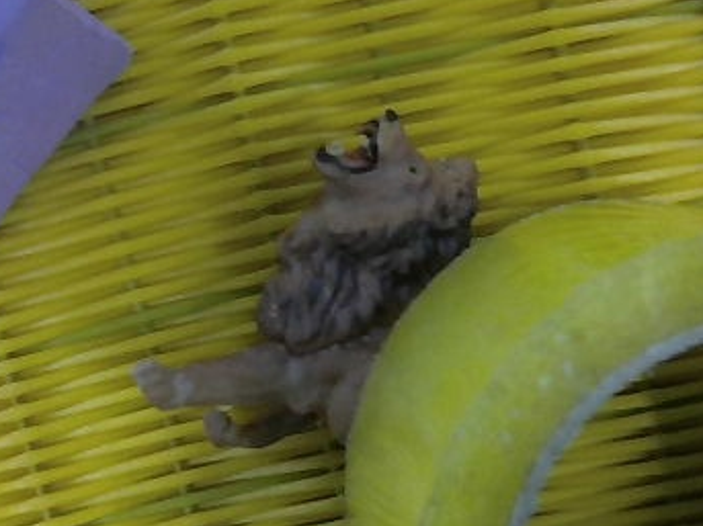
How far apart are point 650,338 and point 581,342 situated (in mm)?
11

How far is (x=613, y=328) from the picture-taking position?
0.454 ft

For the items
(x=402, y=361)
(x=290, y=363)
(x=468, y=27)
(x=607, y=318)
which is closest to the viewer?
(x=607, y=318)

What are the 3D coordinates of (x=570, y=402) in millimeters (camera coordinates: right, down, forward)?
(32, 21, 139)

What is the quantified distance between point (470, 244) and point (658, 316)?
6.5 centimetres

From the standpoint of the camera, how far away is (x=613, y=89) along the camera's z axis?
214 mm

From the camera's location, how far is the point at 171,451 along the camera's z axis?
224 millimetres

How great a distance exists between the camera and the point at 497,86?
21.6 cm

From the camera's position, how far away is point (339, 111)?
219mm

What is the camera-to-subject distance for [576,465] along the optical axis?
21.7 cm

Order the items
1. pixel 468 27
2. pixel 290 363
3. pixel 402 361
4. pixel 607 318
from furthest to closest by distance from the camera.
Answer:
pixel 468 27 → pixel 290 363 → pixel 402 361 → pixel 607 318

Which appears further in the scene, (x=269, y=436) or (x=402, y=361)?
(x=269, y=436)

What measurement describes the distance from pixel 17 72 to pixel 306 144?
0.067 meters

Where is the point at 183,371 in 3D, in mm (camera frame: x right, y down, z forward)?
(-34, 22, 192)

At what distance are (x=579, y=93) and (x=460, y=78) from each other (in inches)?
1.05

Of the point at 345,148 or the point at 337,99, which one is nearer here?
the point at 345,148

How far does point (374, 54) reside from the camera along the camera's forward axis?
21.8 cm

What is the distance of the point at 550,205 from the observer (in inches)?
8.50

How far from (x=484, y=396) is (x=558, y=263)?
27 millimetres

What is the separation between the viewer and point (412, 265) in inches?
7.49

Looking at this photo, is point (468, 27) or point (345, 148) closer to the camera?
point (345, 148)

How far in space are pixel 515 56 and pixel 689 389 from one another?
0.280 feet

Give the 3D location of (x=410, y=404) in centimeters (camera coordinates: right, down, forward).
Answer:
(1.0, 2.4, 16.0)
